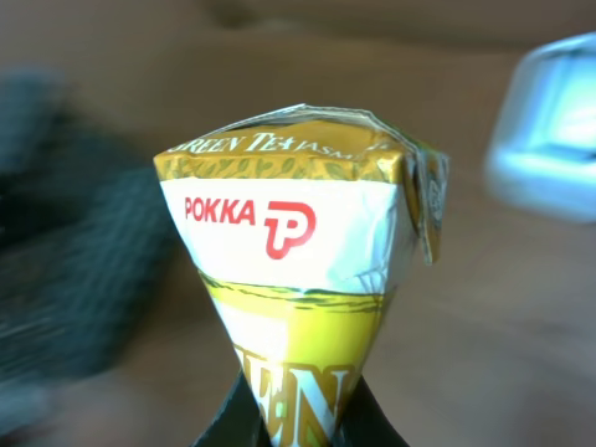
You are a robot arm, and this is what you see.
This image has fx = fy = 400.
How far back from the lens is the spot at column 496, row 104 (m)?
0.430 metres
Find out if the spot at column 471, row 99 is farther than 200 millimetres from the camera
yep
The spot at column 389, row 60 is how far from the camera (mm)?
540 millimetres
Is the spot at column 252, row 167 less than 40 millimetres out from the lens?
nope
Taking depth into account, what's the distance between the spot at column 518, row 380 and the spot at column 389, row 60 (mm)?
412 millimetres
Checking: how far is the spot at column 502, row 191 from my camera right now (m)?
0.392 metres
